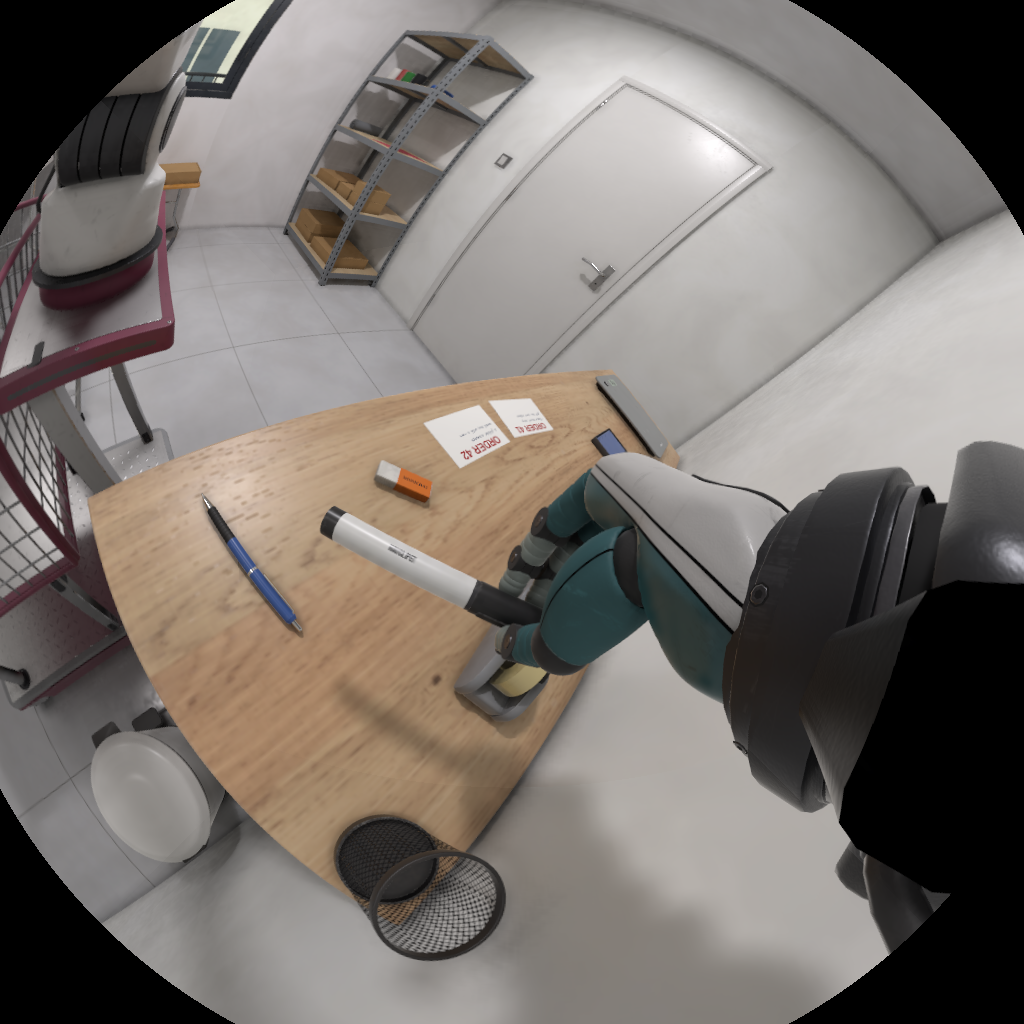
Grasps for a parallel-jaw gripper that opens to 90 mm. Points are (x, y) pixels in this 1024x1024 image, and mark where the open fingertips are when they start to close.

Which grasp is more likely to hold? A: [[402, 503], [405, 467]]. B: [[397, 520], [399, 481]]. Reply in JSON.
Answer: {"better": "A", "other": "finger_hits_object"}

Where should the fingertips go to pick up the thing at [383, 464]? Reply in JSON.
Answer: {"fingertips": [[368, 471], [433, 494]]}

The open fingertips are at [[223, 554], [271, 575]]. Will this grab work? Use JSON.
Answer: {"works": false, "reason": "slips"}

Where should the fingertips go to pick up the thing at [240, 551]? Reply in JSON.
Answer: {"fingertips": [[230, 575], [261, 552]]}

